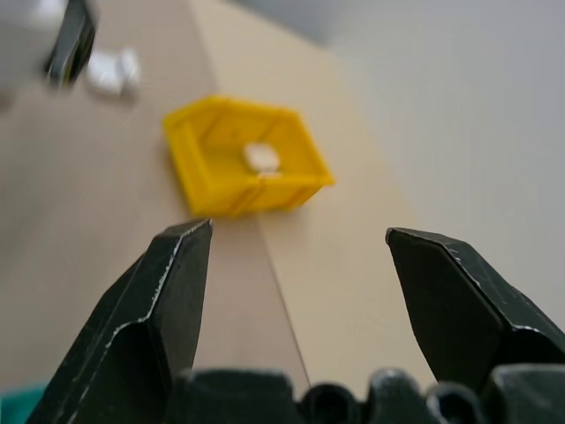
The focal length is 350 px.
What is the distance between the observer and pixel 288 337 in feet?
1.17

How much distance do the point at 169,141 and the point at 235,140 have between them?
94 mm

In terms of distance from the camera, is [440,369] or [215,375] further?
[440,369]

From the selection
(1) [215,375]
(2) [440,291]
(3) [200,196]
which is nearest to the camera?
(1) [215,375]

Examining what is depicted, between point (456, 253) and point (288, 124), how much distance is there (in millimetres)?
399

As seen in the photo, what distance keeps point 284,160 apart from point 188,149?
0.14m

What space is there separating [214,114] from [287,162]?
0.381 feet

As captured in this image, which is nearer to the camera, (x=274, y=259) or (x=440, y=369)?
(x=440, y=369)

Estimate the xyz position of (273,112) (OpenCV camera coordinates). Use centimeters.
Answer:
(-0.5, -12.1, 43.1)

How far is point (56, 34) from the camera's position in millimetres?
133

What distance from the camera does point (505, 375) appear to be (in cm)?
5.2

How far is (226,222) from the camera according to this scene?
0.39 meters

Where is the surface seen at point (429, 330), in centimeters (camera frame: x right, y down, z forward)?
(3.4, 2.7, 7.8)

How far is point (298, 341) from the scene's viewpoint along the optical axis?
1.184 ft

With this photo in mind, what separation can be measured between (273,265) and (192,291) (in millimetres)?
324

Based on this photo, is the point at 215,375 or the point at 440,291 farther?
the point at 440,291

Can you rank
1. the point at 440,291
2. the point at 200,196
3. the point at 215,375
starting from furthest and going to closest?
the point at 200,196 > the point at 440,291 > the point at 215,375

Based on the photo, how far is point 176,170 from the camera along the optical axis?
384mm

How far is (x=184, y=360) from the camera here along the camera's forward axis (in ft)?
0.23

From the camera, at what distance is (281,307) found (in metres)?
0.37

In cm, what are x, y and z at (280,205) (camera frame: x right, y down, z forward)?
(0.4, -0.7, 43.2)

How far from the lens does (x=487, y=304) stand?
0.06 m

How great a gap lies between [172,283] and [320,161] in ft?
1.22
